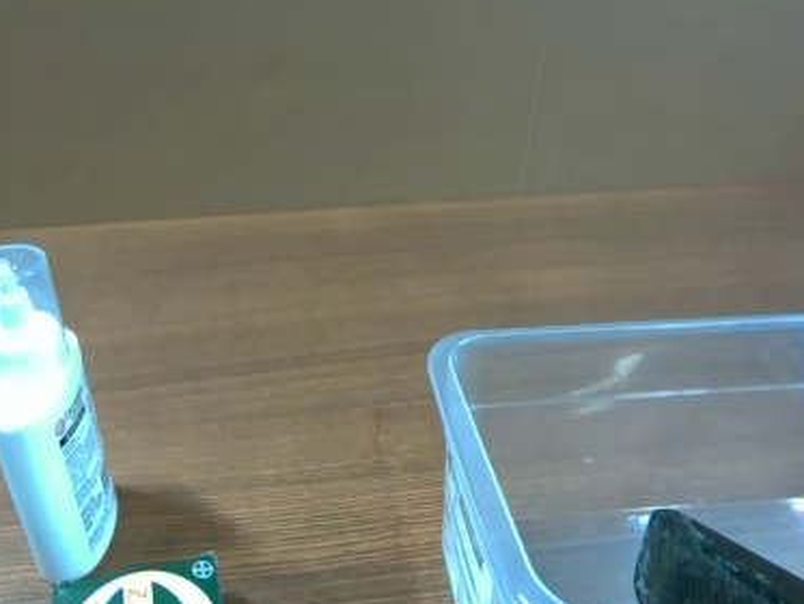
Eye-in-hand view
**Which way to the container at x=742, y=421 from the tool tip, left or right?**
Right

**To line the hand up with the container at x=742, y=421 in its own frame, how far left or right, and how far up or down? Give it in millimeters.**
189 mm to the right, 109 mm down

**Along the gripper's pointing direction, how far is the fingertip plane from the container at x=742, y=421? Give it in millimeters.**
177 mm

